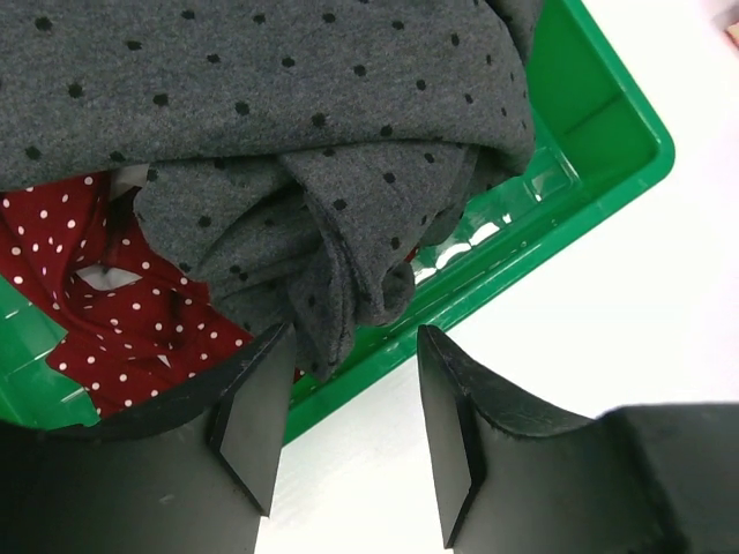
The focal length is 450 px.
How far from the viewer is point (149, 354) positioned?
19.3 centimetres

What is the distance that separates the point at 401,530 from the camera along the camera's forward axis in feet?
0.80

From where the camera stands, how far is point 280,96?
0.13 metres

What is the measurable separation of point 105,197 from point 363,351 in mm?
124

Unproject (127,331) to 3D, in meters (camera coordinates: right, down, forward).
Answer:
(-0.101, 0.020, 0.185)

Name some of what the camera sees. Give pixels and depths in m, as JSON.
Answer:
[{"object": "grey skirt", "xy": [289, 139], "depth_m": 0.138}, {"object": "red skirt", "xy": [127, 312], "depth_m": 0.188}]

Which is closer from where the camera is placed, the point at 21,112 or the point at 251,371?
the point at 251,371

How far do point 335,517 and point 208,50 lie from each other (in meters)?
0.22

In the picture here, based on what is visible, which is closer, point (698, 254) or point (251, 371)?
point (251, 371)

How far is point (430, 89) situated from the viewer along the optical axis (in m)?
0.15

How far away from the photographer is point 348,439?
9.69 inches

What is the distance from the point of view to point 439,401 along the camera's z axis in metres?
0.10

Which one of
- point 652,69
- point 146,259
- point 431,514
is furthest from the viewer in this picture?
point 652,69

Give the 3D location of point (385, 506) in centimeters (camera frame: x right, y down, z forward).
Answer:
(0.7, 12.1, 24.5)

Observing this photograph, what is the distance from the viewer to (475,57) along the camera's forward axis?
0.16 meters

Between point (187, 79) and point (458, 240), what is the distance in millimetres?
175

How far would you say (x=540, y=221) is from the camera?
0.27 metres

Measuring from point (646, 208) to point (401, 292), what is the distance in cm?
21.0
